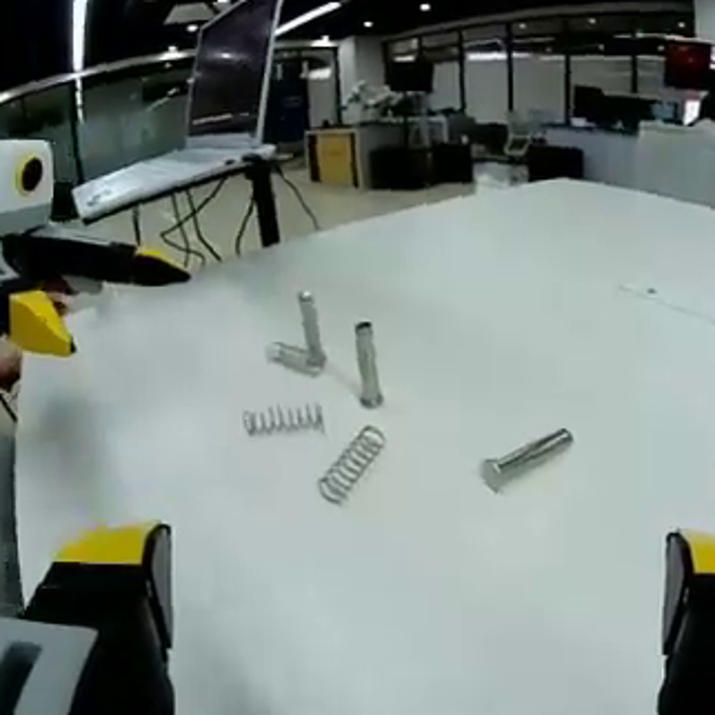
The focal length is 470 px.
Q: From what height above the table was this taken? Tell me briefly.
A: The lens's height over the table is 186 mm.
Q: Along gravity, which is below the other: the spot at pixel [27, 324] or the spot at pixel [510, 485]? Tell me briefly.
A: The one that's lower is the spot at pixel [510, 485].
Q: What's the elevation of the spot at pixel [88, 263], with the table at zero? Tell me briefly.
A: Measured up from the table, the spot at pixel [88, 263] is at 128 mm.
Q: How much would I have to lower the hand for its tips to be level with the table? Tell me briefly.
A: The tool tip's height over the table is 75 mm.
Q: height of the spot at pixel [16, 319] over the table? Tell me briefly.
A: Relative to the table, the height of the spot at pixel [16, 319] is 127 mm.
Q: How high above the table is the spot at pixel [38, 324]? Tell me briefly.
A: Relative to the table, the height of the spot at pixel [38, 324] is 123 mm.
